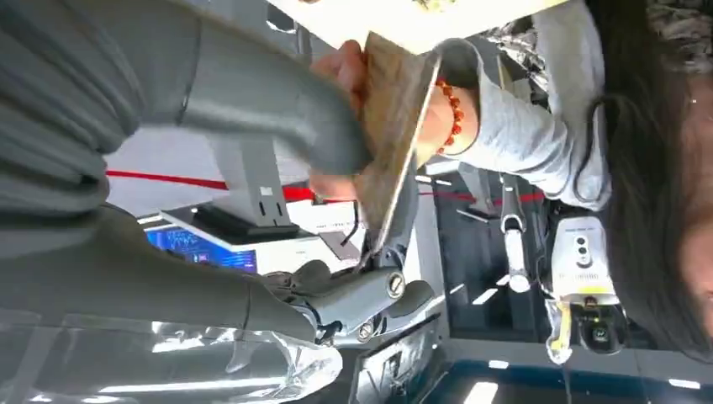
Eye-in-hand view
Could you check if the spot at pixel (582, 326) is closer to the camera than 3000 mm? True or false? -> true
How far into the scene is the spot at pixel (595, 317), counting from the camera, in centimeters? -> roughly 162.3 cm
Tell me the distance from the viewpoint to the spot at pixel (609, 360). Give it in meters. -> roughly 3.266 m
